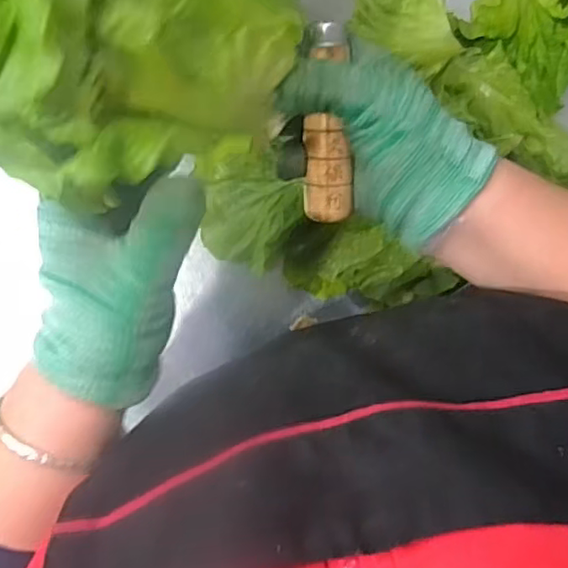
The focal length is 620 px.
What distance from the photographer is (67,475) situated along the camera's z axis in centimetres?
28.4

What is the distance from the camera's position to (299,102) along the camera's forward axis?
10.79 inches

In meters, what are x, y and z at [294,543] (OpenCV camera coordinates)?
(0.005, 0.084, 0.208)

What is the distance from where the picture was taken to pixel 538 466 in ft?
0.68

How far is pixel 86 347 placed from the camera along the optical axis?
0.868 feet

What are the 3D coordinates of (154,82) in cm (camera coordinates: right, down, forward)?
(-4.6, -7.4, 22.6)

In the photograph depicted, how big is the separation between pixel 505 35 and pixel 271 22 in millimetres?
269

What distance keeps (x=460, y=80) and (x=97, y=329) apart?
0.30 meters

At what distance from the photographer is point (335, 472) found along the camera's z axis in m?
0.22

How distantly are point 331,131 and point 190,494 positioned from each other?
175mm

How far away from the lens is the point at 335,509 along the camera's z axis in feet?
0.70

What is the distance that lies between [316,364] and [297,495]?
70 millimetres

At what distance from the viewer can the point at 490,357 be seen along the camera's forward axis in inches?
9.91

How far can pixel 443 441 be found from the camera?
223 millimetres

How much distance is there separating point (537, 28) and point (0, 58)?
368 millimetres

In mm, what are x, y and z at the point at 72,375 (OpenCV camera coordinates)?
(-87, 37, 269)

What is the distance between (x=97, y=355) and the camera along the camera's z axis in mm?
263
